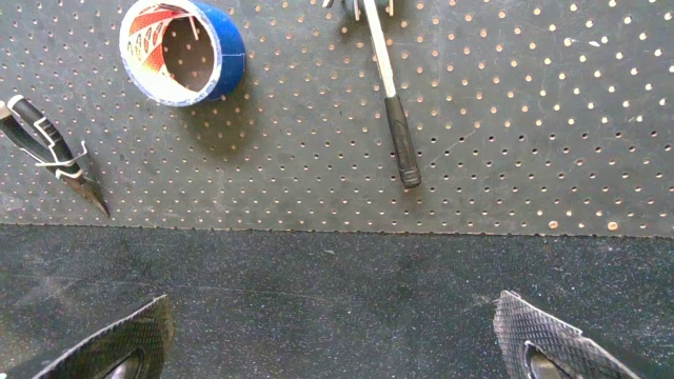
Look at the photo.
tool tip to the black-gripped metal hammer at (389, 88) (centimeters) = 24.1
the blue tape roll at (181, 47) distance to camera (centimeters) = 32.8
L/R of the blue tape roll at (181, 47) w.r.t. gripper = left
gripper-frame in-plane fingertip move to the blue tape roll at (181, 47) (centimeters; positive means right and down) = [-15.2, -4.0]
